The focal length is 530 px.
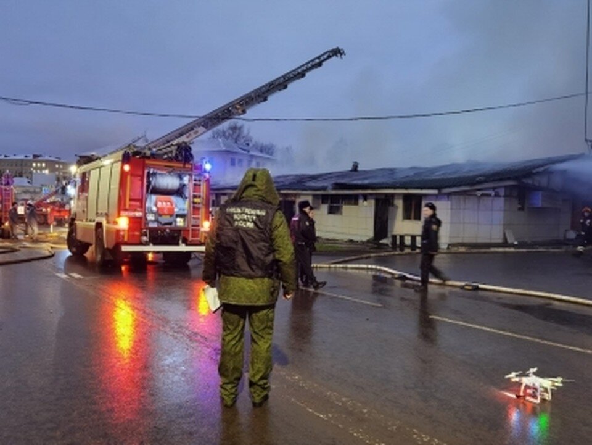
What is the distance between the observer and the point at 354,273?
13.8 metres

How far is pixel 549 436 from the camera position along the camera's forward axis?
151 inches

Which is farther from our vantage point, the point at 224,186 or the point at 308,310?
the point at 224,186

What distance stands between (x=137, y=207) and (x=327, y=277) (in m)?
4.96

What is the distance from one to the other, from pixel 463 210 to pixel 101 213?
1458 centimetres

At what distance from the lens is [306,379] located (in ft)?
16.2

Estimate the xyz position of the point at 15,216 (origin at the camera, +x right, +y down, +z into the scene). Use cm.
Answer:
(-1257, -28, 2356)

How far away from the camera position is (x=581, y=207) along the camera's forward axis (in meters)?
27.3

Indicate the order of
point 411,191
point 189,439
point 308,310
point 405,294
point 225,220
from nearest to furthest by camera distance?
point 189,439 → point 225,220 → point 308,310 → point 405,294 → point 411,191

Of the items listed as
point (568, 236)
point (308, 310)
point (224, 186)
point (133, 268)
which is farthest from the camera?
point (224, 186)

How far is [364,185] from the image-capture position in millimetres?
23859

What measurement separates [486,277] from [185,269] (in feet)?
25.1

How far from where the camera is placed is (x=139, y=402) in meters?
4.26

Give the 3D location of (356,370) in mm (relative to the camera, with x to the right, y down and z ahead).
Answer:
(610, 1485, 5273)

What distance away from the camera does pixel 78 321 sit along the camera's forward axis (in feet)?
23.4

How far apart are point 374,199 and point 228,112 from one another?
7.60 metres

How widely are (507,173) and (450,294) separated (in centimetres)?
1400

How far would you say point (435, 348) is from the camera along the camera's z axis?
247 inches

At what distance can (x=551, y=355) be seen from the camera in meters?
6.12

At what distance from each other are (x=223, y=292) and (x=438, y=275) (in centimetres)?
813

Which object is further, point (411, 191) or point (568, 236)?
point (568, 236)

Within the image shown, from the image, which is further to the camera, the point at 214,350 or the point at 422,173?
the point at 422,173

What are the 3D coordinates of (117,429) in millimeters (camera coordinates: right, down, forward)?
(-1271, 1471, 3740)
